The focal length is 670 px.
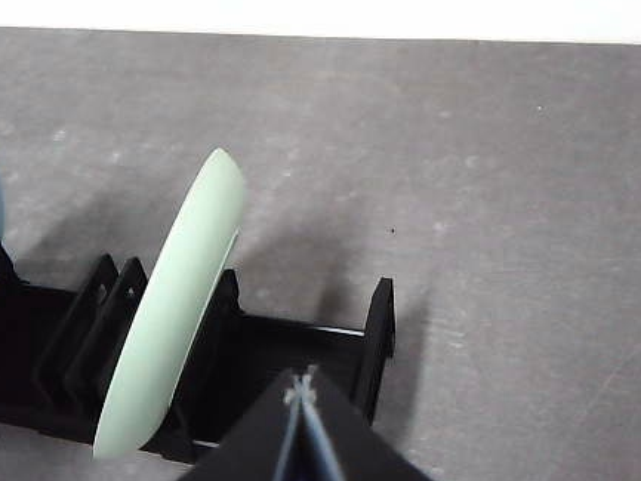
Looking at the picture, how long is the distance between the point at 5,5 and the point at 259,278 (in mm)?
574

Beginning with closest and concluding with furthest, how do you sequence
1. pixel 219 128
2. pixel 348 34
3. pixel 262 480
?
pixel 262 480
pixel 219 128
pixel 348 34

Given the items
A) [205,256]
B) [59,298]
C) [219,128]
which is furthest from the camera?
[219,128]

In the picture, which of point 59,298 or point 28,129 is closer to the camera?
point 59,298

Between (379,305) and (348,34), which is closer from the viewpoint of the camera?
(379,305)

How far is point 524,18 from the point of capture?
725mm

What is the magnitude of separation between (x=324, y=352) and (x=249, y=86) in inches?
14.14

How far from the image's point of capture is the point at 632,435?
1.414 feet

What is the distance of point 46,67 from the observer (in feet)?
2.620

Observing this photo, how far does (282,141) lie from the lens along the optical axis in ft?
2.183

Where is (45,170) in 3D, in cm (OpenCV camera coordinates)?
(-27.7, -7.0, 66.9)

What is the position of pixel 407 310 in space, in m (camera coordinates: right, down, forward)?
(0.067, 0.054, 0.514)

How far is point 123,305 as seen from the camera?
1.473 feet

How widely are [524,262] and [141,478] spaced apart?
32.9 centimetres

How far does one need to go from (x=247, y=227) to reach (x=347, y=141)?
140mm

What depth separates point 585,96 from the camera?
66.2 cm

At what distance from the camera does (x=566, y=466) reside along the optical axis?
42.2 cm

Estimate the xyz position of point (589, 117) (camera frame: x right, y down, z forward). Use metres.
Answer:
(0.253, -0.115, 0.641)

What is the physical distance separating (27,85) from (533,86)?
1.849 ft

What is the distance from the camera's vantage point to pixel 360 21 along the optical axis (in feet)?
2.517

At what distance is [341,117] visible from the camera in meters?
0.680

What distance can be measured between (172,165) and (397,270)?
258 mm

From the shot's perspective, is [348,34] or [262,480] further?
[348,34]
